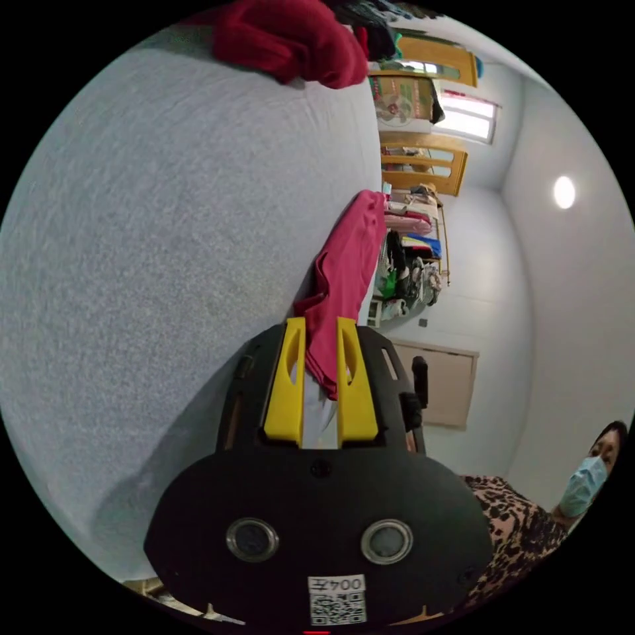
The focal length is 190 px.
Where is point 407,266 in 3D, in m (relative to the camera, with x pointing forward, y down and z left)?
(1.839, -0.600, -0.947)

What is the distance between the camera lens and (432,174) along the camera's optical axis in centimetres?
213.8

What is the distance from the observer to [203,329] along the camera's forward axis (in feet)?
0.292

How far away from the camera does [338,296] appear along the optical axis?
286 mm

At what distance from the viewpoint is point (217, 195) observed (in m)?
0.077

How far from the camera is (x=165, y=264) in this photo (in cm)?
6.2

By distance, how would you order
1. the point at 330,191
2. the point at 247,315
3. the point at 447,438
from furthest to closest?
the point at 447,438
the point at 330,191
the point at 247,315

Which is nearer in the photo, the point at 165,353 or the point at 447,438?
the point at 165,353

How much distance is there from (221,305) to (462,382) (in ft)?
8.244

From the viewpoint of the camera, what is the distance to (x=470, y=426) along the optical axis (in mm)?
1611

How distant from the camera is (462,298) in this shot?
200.1 cm

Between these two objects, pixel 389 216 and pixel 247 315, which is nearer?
pixel 247 315

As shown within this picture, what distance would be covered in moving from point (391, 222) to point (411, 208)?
34.0 centimetres

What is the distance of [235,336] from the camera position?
0.114 meters

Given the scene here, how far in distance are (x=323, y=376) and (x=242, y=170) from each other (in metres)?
0.274

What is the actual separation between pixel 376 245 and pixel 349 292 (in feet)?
0.958

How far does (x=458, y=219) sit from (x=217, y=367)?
3.484 m

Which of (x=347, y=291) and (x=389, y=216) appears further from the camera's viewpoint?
(x=389, y=216)

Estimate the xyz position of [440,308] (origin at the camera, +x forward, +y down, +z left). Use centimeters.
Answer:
(207.2, -16.7, -152.6)

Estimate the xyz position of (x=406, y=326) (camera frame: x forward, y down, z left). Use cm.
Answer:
(216.6, 5.7, -107.6)

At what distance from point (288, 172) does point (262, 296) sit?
10.9 cm

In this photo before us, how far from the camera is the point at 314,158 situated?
6.19 inches

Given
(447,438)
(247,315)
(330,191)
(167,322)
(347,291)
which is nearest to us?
(167,322)
